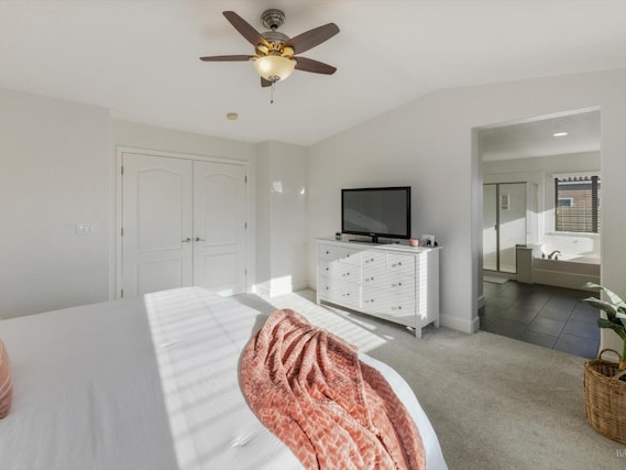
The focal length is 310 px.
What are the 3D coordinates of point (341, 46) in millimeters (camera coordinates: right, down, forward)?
(229, -1528, 2532)

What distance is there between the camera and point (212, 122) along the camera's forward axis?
3847mm

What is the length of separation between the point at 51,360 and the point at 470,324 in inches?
137

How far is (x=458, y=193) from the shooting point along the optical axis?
341 centimetres

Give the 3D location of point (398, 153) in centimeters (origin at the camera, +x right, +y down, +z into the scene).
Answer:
(106, -101, 389)

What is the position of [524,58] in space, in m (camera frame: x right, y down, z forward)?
(1.70, -1.42, 2.57)

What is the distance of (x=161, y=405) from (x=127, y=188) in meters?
3.26

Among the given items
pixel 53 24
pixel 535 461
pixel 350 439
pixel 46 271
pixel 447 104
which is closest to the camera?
pixel 350 439

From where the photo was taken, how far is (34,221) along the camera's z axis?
2.82 m

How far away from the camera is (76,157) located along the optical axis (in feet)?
9.98

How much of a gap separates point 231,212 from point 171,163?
1.06 meters

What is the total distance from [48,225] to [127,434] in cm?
287

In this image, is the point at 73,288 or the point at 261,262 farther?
the point at 261,262

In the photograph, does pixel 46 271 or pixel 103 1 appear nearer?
pixel 103 1

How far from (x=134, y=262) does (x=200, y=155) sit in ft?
5.35

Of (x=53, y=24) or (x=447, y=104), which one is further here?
(x=447, y=104)

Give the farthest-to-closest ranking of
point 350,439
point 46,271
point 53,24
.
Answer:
1. point 46,271
2. point 53,24
3. point 350,439

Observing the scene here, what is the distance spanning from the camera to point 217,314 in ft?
6.52

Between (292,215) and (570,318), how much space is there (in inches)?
148

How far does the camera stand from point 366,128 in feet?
13.8

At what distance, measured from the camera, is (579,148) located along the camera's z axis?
5172 mm

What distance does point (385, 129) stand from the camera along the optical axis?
4.01 metres

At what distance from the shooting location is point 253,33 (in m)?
1.78
